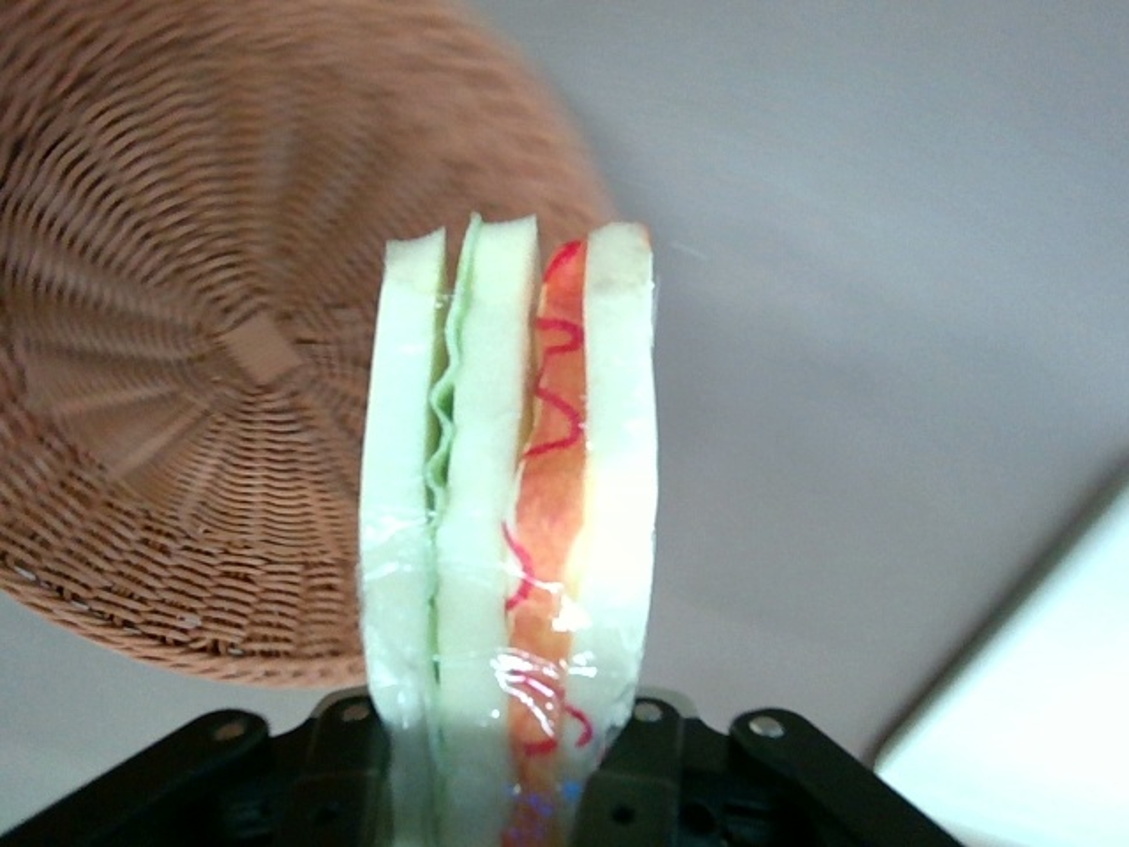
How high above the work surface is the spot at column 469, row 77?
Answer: 4.7 cm
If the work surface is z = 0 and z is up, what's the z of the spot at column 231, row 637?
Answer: 4.5 cm
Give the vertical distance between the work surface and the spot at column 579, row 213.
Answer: 5.6 cm
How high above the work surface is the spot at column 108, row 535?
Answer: 2.7 cm
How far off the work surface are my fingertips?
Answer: 15.5 cm
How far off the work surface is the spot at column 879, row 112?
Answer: 0.0 cm
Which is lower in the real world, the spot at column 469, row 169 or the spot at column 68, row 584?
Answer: The spot at column 469, row 169
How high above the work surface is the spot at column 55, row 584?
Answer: 4.8 cm
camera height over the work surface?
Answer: 27.9 cm
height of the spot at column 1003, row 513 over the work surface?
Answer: 0.0 cm
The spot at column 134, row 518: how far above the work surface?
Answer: 1.7 cm
